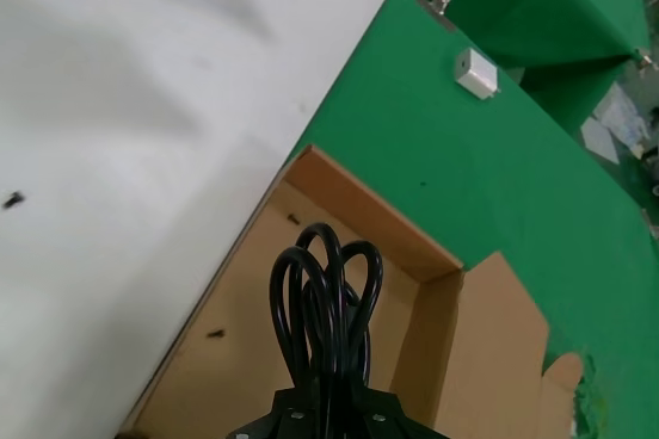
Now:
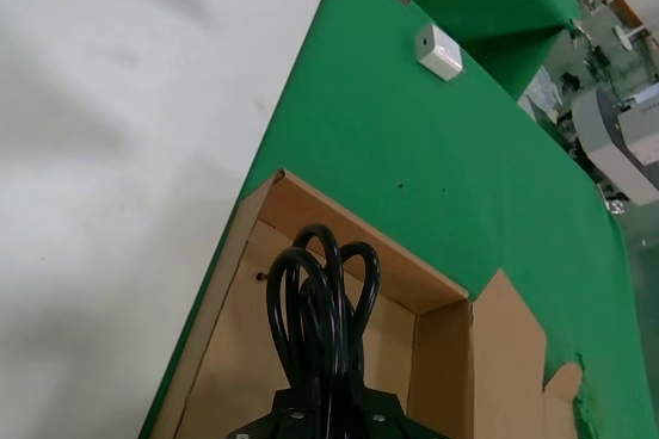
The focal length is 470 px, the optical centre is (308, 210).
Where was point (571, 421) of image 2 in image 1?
[569, 410]
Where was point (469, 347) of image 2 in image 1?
[455, 307]
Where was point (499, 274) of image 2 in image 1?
[496, 255]
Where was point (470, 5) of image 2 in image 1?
[533, 34]
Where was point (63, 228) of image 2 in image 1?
[151, 175]
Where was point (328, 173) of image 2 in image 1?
[357, 163]
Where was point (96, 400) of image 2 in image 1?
[161, 291]
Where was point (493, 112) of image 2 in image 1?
[529, 130]
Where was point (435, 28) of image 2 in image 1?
[473, 52]
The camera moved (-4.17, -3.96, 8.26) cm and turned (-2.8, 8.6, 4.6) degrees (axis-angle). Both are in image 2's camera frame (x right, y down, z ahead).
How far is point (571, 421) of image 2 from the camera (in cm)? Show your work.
Same point in image 1: (569, 410)
Lens distortion: small
Corrected for the turn = (569, 410) rotated by (2.8, -8.6, -4.6) degrees = (492, 354)
Shift in x = 492 - 571 = -79 px
Pixels from centre = 492 - 308 = 184 px
Depth = (focal length * move right - pixels from centre * move ahead) / shift = (470 * (-4.17) - 184 * 8.26) / (-79) = (-1959.9 - 1519.84) / (-79) = -3479.74 / (-79) = 44.0 cm
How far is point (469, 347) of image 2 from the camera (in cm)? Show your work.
Same point in image 1: (455, 307)
Lens distortion: small
Corrected for the turn = (455, 307) rotated by (2.8, -8.6, -4.6) degrees = (386, 272)
Shift in x = 386 - 469 = -83 px
Pixels from centre = 386 - 308 = 78 px
Depth = (focal length * move right - pixels from centre * move ahead) / shift = (470 * (-4.17) - 78 * 8.26) / (-83) = (-1959.9 - 644.28) / (-83) = -2604.18 / (-83) = 31.4 cm
